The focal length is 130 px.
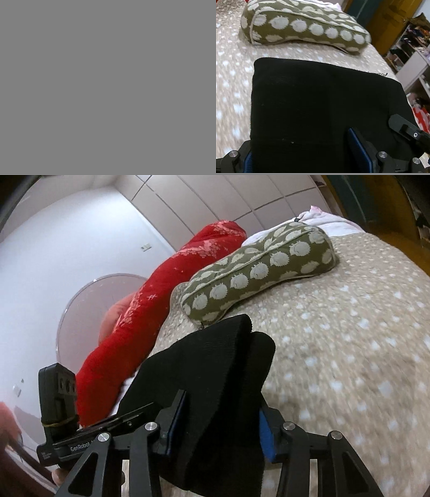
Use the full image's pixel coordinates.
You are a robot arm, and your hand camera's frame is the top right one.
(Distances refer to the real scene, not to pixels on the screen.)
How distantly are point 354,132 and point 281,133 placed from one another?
0.057 m

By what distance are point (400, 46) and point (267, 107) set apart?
247.0cm

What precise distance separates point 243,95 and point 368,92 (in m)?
0.186

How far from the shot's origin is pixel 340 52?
41.2 cm

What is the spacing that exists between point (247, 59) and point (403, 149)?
0.316 meters

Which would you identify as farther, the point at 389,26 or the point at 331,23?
the point at 389,26

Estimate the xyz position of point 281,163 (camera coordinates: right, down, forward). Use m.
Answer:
(-0.023, 0.046, 0.063)

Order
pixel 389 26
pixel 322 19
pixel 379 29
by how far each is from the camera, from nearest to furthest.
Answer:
pixel 322 19 → pixel 389 26 → pixel 379 29

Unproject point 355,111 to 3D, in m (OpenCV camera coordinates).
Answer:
(0.033, 0.024, 0.122)

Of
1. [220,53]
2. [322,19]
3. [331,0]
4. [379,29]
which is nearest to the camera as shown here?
[220,53]

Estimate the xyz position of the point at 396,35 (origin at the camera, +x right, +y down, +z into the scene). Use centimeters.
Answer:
(151.9, -106.2, 216.9)

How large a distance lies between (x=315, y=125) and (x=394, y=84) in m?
0.141

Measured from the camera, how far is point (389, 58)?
223.8cm

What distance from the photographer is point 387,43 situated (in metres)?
2.411

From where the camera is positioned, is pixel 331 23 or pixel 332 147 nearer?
pixel 332 147

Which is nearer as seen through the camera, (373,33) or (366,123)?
(366,123)

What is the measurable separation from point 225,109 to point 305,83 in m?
0.140

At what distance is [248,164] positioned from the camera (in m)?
0.056

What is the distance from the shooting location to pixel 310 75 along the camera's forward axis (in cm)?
11.8

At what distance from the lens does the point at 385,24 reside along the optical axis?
97.97 inches

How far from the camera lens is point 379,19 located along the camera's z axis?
8.826ft

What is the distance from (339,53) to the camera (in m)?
0.398

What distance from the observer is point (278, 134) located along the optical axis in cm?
7.5
